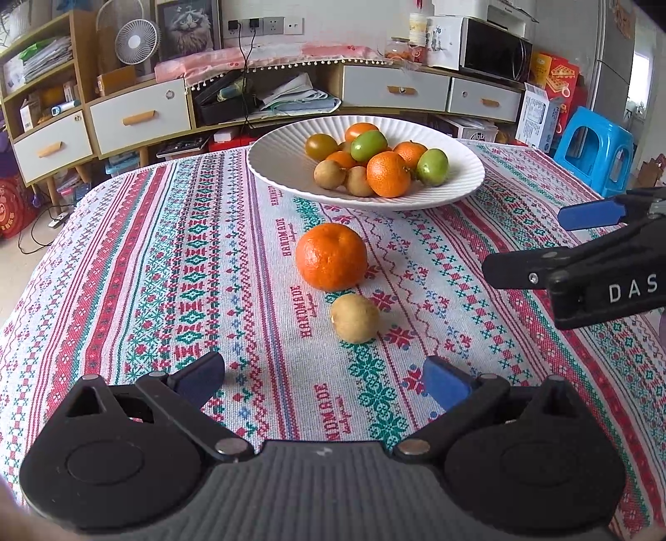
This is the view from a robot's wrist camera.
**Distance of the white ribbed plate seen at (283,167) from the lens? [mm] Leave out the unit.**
259

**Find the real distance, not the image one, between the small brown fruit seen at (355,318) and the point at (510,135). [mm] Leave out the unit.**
1631

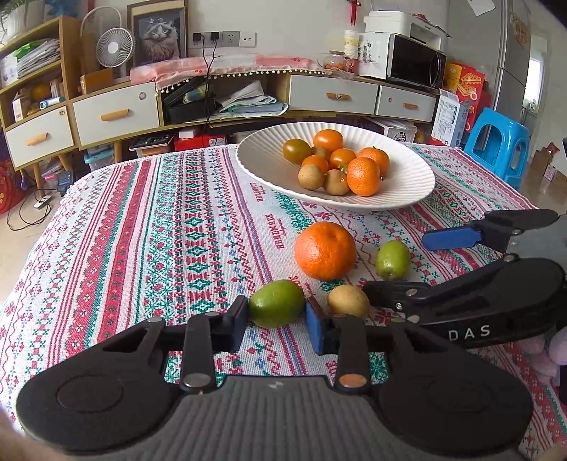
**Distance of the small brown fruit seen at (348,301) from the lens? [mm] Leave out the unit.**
146

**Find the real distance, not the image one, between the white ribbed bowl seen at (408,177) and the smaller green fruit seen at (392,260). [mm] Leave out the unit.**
127

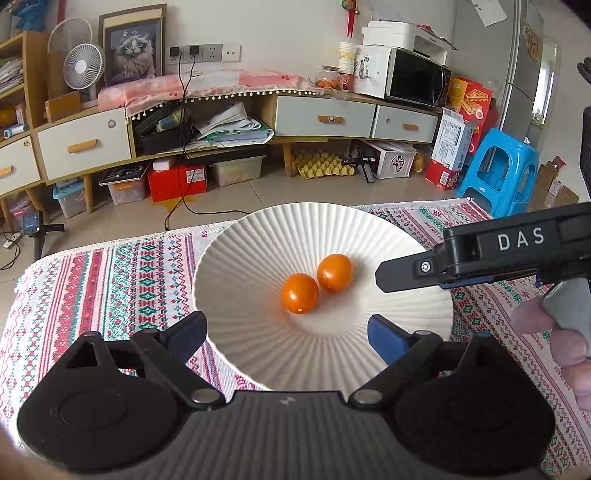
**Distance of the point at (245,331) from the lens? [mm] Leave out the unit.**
187

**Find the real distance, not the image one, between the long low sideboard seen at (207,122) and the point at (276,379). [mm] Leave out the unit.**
1013

